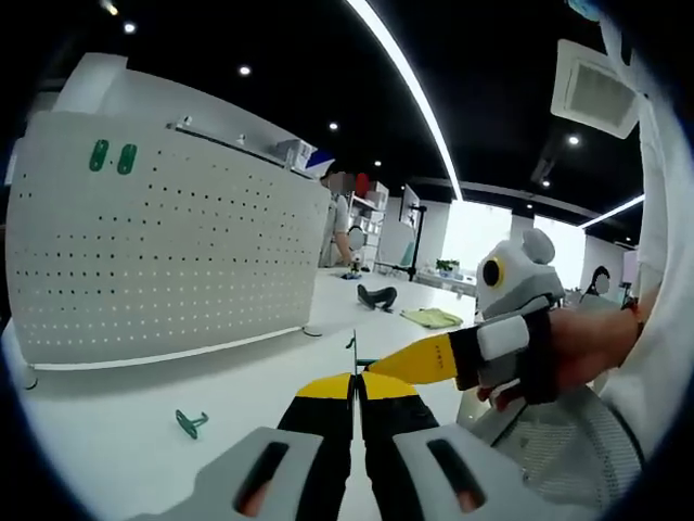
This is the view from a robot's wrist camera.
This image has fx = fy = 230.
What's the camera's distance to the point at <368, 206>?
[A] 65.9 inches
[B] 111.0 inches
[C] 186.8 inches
C
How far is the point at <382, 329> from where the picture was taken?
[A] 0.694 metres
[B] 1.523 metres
A
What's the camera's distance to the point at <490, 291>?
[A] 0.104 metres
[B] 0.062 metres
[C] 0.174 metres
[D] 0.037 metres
C
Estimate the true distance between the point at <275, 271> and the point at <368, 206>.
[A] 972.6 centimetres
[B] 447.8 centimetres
B
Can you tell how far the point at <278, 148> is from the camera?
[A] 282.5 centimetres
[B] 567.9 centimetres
A
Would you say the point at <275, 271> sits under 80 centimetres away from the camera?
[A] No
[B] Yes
B
